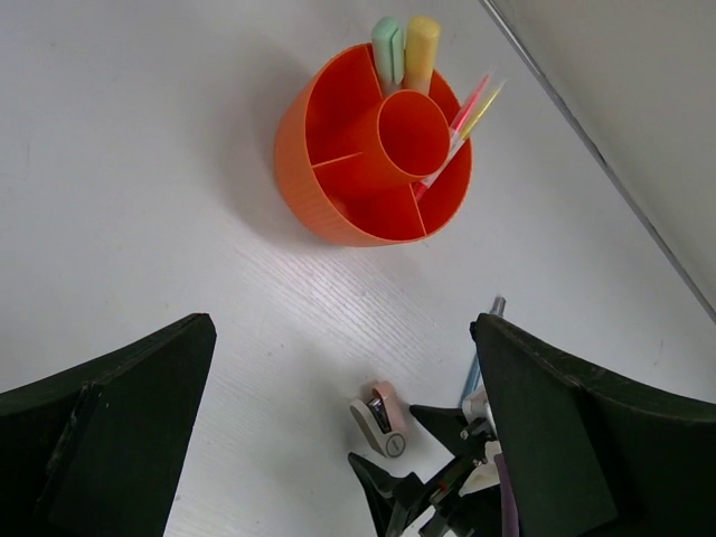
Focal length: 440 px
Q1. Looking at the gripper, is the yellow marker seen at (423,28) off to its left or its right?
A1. right

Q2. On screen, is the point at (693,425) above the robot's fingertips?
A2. no

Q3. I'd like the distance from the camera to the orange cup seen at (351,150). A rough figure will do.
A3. 317 mm

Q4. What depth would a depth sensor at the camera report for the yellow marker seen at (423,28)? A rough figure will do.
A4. 292 mm

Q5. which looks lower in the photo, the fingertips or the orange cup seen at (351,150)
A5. the fingertips

